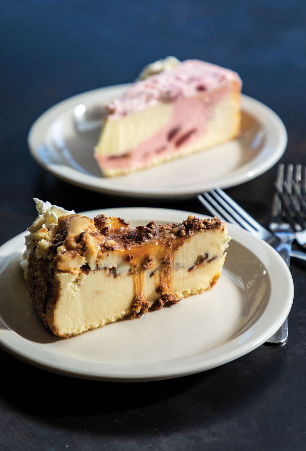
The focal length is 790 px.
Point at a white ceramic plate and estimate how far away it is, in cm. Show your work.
Position in the image: (165, 176)
Edge pixels: (29, 147), (279, 156)
Apparent size = √((279 − 29)² + (156 − 147)²) = 250 px
Actual size ≈ 18.0 cm
Distance from the camera = focal length × actual size / apparent size = 790 × 18.0 / 250 = 56.9 cm
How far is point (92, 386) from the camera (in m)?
0.361
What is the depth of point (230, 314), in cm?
39.8
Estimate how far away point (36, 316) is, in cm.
38.9
